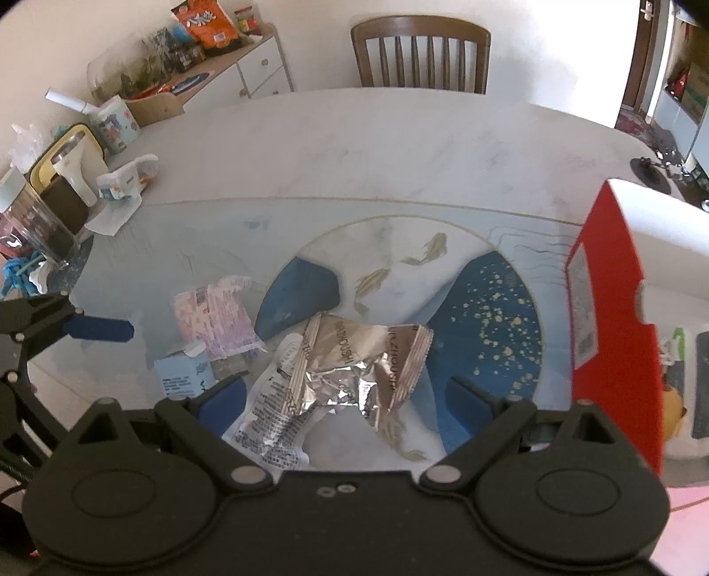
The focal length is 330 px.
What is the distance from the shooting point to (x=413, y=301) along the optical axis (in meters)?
0.268

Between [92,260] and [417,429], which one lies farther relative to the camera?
[92,260]

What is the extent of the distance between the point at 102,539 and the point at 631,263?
0.785 feet

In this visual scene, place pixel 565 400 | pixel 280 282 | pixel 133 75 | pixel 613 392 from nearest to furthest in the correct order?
pixel 613 392, pixel 565 400, pixel 280 282, pixel 133 75

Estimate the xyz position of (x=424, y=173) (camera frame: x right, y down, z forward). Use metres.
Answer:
(0.082, -0.155, 0.334)

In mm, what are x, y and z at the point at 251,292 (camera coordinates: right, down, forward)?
(-89, -22, 300)

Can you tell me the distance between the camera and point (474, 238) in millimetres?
285

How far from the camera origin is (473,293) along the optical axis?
0.856 ft

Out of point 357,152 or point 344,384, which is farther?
point 357,152

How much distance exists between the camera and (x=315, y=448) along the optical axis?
0.228 m

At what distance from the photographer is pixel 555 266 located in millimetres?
258

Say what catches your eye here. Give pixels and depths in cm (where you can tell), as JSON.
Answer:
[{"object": "silver wrapper", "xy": [355, 363]}, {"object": "red box", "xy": [607, 337], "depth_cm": 16.6}]

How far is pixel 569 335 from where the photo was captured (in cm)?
22.8

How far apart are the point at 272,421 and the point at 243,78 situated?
93.7cm

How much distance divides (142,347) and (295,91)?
1.050 meters

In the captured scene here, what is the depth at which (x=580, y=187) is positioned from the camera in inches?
11.57

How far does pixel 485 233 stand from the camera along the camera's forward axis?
286 mm

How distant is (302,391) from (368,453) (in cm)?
6.4
